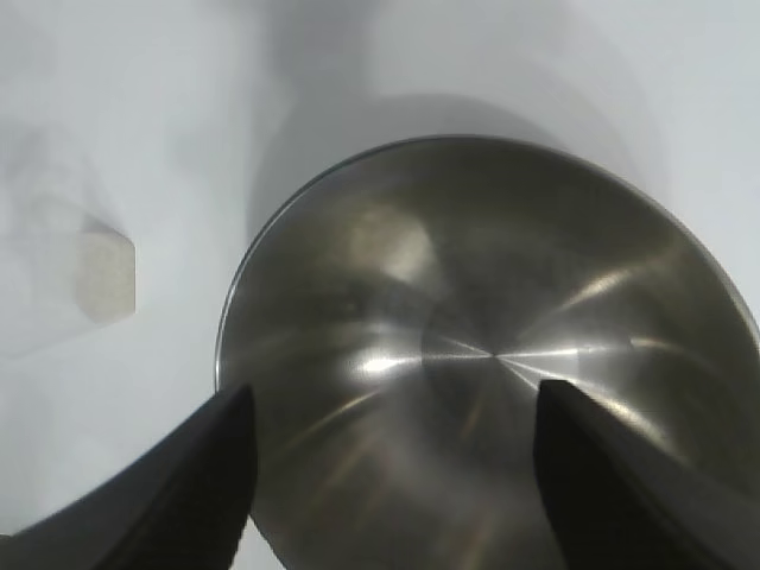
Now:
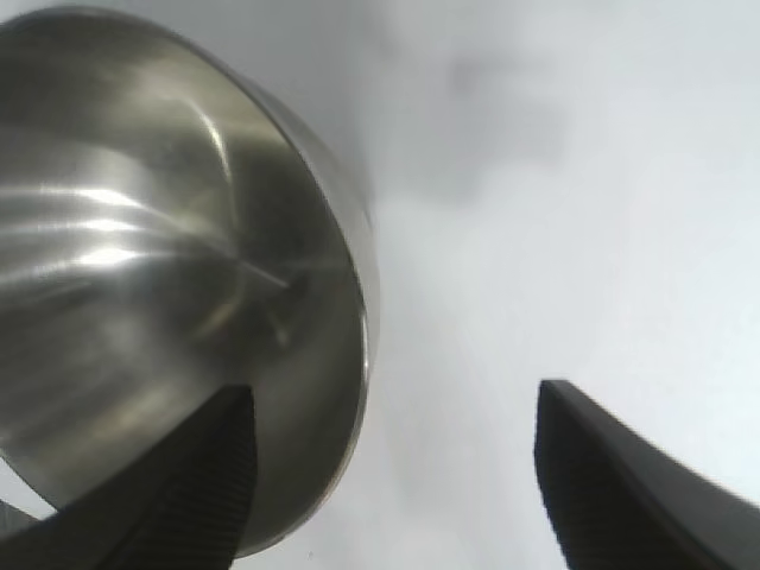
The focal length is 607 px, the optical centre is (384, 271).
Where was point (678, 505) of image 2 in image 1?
on the gripper
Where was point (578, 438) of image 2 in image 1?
on the gripper
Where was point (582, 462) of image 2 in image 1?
on the gripper
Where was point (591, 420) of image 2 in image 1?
on the gripper
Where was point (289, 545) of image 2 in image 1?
out of view
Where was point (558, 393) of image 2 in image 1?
on the gripper
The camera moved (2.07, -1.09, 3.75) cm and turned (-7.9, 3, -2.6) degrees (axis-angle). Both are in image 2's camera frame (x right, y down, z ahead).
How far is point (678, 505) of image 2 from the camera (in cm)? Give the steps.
Same point in image 1: it moves with the camera, so can't triangulate
Depth by eye ≈ 7.5 cm
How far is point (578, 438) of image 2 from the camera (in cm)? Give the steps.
Same point in image 1: it moves with the camera, so can't triangulate
Depth by eye ≈ 9.8 cm
